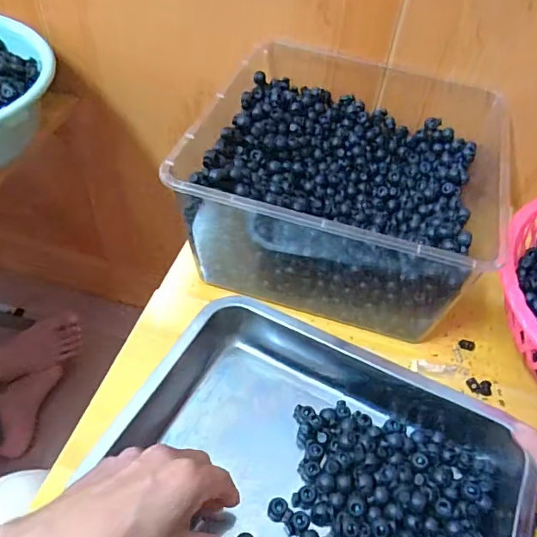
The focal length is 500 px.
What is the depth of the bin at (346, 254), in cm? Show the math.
Edges: (160, 166), (503, 252)
True size ~ 38.7 cm
Apparent size = sqrt((503 - 160)**2 + (252 - 166)**2) = 354 px
Depth = focal length * true size / apparent size = 500 * 38.7 / 354 = 54.7 cm
